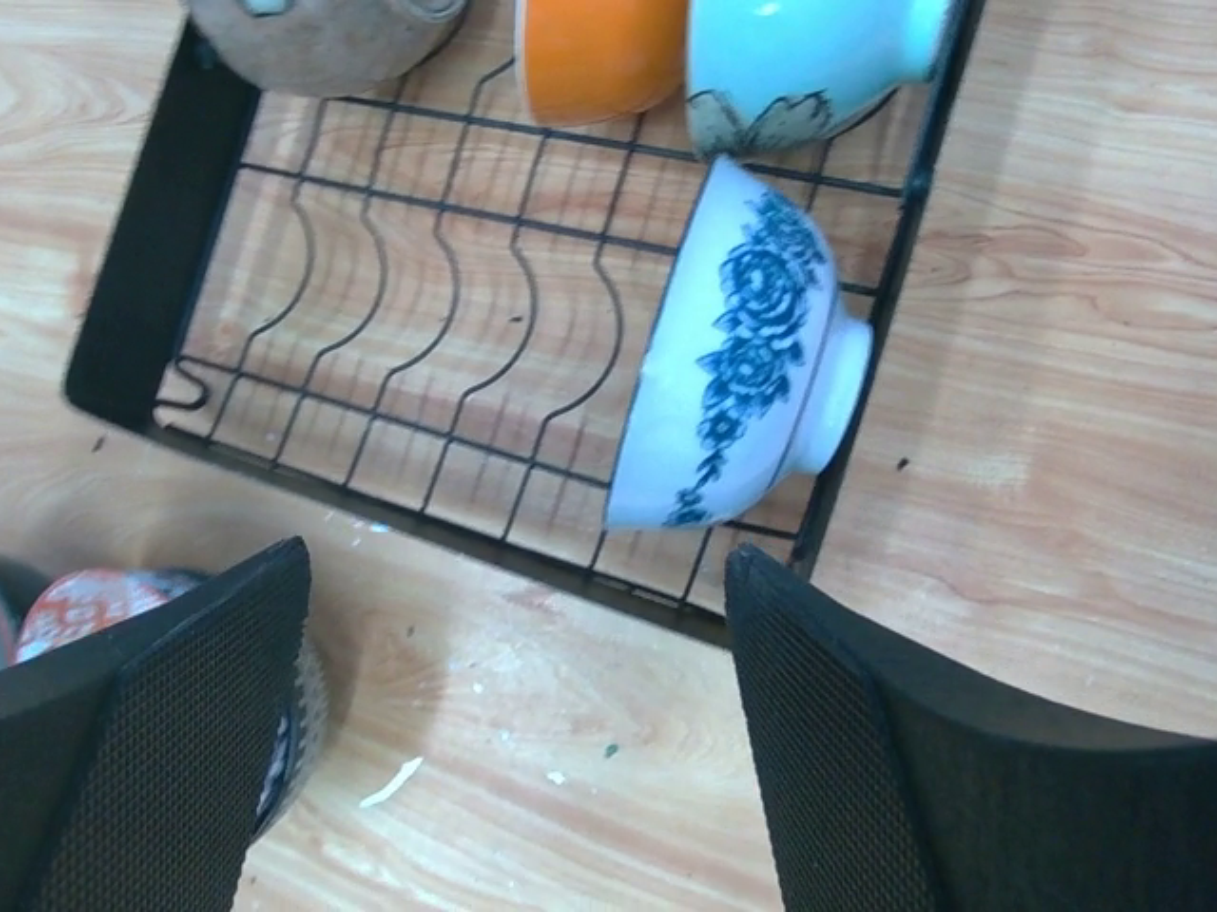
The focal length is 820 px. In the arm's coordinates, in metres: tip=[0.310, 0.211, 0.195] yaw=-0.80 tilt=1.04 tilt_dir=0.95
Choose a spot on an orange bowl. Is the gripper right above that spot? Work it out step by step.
Orange bowl: pixel (598, 46)
Spot straight below the gripper: (669, 565)
Gap right in the picture ≈ -0.004 m
Gap up in the picture ≈ 0.157 m
Picture right, in the arm's axes = (cos(yaw), sin(yaw)) = (cos(-0.80), sin(-0.80)) = (0.697, -0.717)
Picture up, in the arm's axes = (-sin(yaw), cos(yaw)) = (0.717, 0.697)
Move = gap right · picture right + gap up · picture up = -0.004 · (0.697, -0.717) + 0.157 · (0.717, 0.697) = (0.110, 0.112) m
Target = tip + move = (0.310, 0.211) + (0.110, 0.112) = (0.420, 0.323) m
Distance to move = √(0.110² + 0.112²) = 0.157 m
Lined up (within 0.02 m)? 0.157 ≥ 0.02, so no
